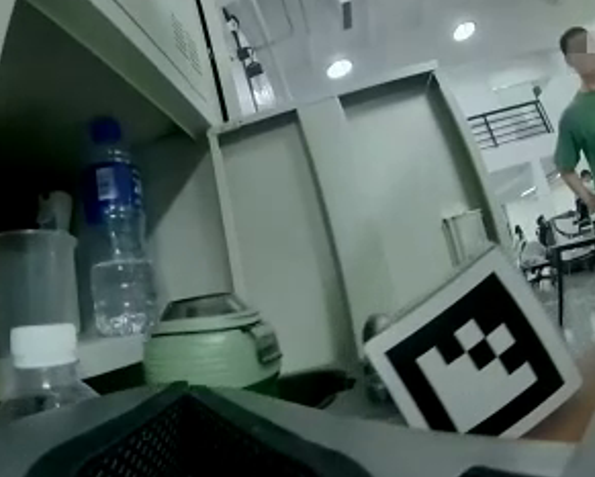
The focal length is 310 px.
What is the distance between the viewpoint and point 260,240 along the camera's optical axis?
12.21 inches

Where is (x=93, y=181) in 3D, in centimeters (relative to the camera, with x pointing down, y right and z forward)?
(-5.5, -18.7, 24.1)

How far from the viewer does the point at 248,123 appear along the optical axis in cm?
31.4

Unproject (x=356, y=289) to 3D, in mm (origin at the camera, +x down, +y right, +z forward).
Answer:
(45, 53, 283)

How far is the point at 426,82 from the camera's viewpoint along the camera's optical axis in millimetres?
311

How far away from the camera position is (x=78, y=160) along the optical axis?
1.061ft

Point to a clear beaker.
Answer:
(31,287)

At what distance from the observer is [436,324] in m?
0.12

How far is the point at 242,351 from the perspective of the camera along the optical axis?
0.16 metres

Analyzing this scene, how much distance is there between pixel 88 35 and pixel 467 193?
1.121 feet

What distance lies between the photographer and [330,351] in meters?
0.29

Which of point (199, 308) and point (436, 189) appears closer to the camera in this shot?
point (199, 308)

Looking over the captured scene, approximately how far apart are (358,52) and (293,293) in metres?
5.54

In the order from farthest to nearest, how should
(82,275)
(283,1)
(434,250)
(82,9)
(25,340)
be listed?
(283,1) > (434,250) > (82,275) > (82,9) > (25,340)

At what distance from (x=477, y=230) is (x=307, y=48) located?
500.4cm

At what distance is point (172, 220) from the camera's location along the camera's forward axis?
0.33 meters

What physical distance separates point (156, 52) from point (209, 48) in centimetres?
22.4

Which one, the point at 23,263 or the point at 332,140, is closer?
the point at 23,263
